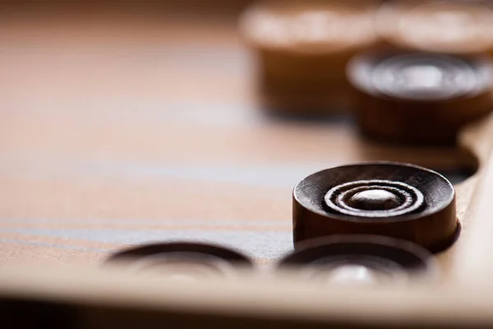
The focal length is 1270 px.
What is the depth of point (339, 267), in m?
0.215
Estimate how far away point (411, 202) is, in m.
0.239
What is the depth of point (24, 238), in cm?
26.8
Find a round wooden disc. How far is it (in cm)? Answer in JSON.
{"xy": [376, 203], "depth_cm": 23.9}
